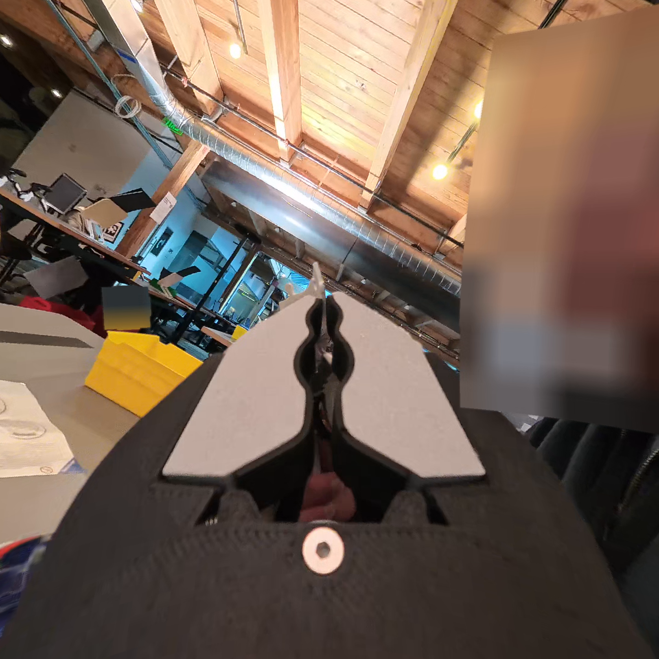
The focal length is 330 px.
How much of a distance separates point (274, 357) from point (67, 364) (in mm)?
716

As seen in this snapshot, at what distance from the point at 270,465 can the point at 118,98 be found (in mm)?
6207

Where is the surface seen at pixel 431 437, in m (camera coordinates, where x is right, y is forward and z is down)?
(0.022, 0.071, 0.023)

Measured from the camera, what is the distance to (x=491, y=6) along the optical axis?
2099mm

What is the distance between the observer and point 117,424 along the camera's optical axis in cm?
51.8

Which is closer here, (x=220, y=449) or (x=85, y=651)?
(x=85, y=651)

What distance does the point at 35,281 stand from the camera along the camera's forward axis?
3.05m

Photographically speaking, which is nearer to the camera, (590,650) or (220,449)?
(590,650)

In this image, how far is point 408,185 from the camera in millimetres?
3994

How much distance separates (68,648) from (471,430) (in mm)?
73

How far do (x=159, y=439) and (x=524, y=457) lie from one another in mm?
76

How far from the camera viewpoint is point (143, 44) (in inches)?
128.98

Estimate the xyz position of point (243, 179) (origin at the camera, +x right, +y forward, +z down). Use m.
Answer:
(-1.260, 4.727, -2.184)

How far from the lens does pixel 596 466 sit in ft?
0.85

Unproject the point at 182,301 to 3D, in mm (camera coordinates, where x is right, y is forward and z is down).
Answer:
(-1931, 4274, -359)

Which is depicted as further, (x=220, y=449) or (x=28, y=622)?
(x=220, y=449)

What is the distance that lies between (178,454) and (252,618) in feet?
0.11

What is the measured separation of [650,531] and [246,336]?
286mm

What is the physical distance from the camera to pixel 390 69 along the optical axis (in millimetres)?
2793

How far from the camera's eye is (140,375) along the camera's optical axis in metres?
0.58

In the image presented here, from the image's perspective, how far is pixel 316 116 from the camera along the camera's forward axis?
376.9cm
